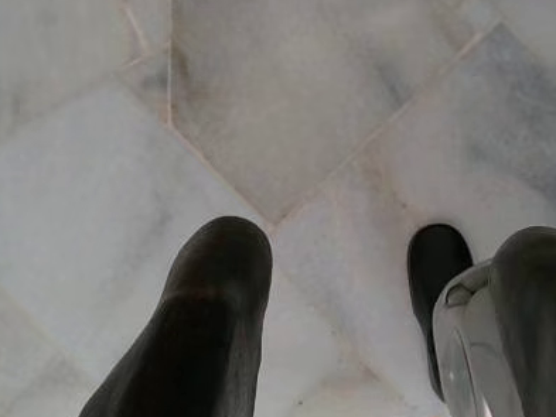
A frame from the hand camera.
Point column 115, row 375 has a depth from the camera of 69 mm.
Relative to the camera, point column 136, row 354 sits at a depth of 70 mm.
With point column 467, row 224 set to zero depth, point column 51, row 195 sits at 98 mm.
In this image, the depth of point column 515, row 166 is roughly 609 mm.
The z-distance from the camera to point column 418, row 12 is 633 mm.
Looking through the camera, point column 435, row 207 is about 625 mm away.
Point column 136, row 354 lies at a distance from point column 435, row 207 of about 588 mm.
